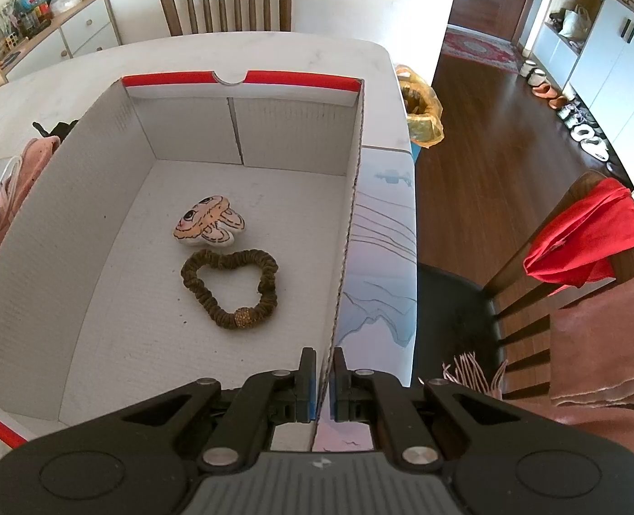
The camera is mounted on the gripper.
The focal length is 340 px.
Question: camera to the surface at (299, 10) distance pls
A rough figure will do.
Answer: About 1003 mm.

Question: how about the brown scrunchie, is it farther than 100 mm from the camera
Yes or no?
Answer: Yes.

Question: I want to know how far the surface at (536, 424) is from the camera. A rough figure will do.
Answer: About 57 mm.

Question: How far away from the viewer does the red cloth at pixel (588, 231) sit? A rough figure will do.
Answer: About 337 mm.

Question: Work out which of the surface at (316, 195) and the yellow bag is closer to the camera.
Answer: The surface at (316, 195).

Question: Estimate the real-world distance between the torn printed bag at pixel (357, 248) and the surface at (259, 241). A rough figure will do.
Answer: This image doesn't seem to have a torn printed bag in it.

